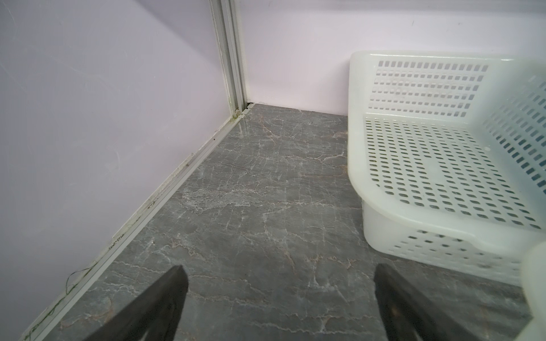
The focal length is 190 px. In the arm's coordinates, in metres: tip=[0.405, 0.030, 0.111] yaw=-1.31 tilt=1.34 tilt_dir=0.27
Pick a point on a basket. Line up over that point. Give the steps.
Basket: at (446, 161)
Where the gripper would land: (278, 332)
Error right in the picture ≈ 0.251 m
Error up in the picture ≈ 0.180 m
Picture right, in the arm's axes = (cos(yaw), sin(yaw)) = (cos(-1.31), sin(-1.31)) = (0.258, -0.966)
Picture up, in the arm's axes = (-sin(yaw), cos(yaw)) = (0.966, 0.258)
Move = error right × picture right + error up × picture up = 0.251 × (0.258, -0.966) + 0.180 × (0.966, 0.258) = (0.239, -0.196) m
New position = tip + move = (0.405, 0.030) + (0.239, -0.196) = (0.644, -0.166) m
Length of the move = √(0.239² + (-0.196)²) = 0.309 m
Lined up before moving (within 0.02 m)? 0.309 ≥ 0.02, so no
